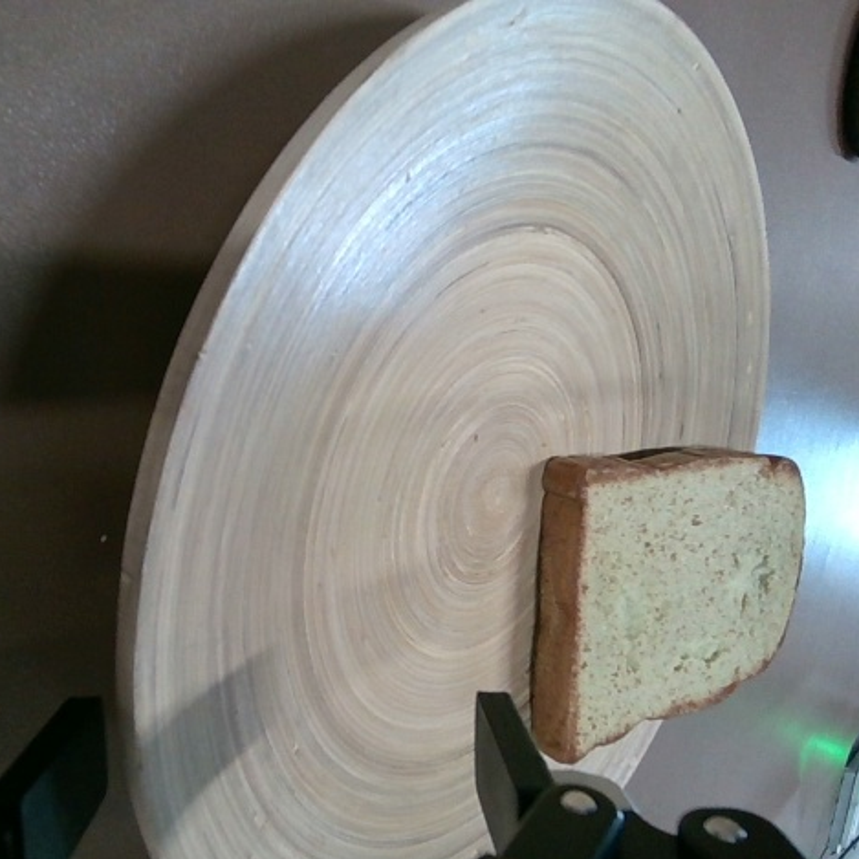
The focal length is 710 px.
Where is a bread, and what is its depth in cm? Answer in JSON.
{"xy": [671, 548], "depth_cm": 27.5}
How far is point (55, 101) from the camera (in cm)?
13.7
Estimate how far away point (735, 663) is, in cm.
30.6
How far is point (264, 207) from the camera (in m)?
0.12
